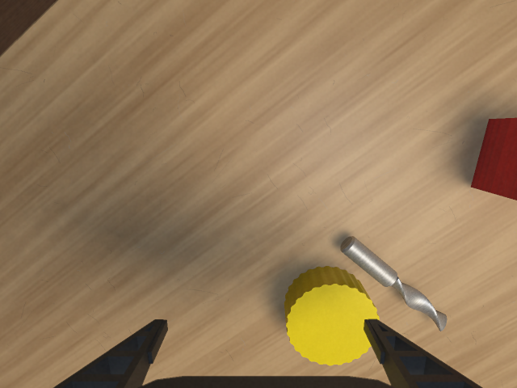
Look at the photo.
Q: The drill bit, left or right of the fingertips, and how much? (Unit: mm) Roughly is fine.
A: 76 mm to the right
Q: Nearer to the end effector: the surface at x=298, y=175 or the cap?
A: the cap
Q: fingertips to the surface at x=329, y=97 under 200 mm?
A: yes
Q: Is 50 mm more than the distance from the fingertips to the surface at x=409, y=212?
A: no
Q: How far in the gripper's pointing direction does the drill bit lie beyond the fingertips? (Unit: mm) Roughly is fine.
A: ~35 mm
